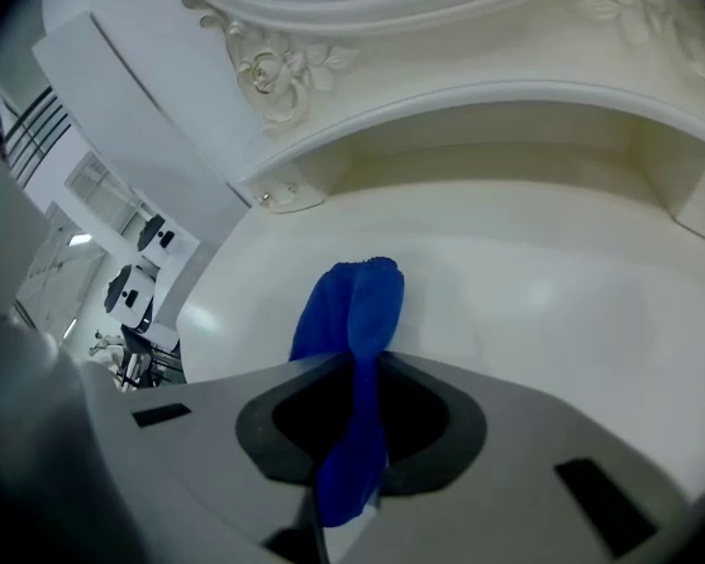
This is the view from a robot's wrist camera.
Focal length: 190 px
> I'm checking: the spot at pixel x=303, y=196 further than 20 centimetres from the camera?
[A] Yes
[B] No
A
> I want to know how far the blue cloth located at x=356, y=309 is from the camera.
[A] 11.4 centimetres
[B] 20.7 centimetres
A
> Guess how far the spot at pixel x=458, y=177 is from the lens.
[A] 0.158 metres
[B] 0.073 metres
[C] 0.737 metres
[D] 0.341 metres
A
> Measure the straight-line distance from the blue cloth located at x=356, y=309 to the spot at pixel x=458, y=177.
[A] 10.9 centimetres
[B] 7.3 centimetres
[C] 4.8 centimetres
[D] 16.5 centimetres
D
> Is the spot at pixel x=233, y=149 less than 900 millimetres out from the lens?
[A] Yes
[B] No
A
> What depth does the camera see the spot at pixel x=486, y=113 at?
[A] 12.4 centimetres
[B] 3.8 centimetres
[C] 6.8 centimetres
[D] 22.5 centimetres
A
